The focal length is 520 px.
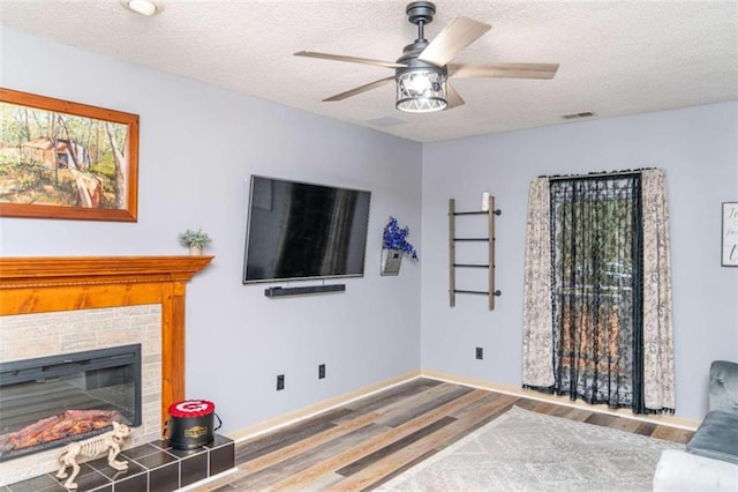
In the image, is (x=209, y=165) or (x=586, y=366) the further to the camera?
(x=586, y=366)

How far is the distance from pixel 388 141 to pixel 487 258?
1.61 metres

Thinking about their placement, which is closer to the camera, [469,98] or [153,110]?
[153,110]

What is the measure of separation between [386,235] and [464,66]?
307 centimetres

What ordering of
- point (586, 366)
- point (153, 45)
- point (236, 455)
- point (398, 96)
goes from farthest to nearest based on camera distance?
point (586, 366) → point (236, 455) → point (153, 45) → point (398, 96)

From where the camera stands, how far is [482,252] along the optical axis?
5.49 meters

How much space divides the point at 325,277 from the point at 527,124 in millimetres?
2419

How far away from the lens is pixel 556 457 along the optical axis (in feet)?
12.1

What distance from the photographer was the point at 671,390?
436cm

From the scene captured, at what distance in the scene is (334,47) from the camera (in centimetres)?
309

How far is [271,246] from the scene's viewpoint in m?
4.21

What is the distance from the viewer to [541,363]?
5.02 meters

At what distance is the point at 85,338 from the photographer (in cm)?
311

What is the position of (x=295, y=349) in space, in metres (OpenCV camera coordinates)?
(-0.63, 0.89, 4.47)

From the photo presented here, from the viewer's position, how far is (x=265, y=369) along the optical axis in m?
4.23

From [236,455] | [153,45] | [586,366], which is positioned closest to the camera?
[153,45]

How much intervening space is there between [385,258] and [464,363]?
57.1 inches

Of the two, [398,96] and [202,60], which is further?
[202,60]

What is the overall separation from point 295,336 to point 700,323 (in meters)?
3.37

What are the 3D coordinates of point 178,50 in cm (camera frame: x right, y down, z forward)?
(-115, -117, 313)

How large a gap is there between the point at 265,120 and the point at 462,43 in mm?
2419

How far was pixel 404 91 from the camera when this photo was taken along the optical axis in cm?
244

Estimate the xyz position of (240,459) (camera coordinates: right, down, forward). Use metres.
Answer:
(-0.89, 1.48, 3.62)
